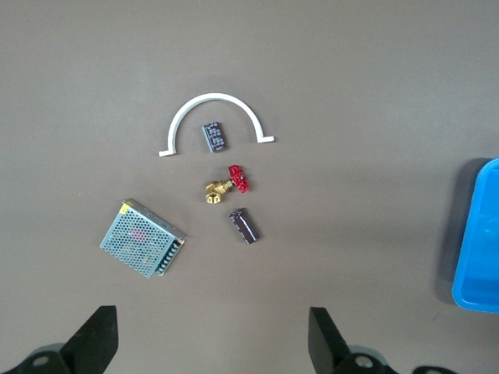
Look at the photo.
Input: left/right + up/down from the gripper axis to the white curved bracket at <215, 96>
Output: left: 2.1cm / up: 20.5cm
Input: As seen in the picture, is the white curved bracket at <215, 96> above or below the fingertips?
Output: above
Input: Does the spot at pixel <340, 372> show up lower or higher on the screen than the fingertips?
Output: lower
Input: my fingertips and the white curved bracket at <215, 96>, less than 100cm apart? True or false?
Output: true
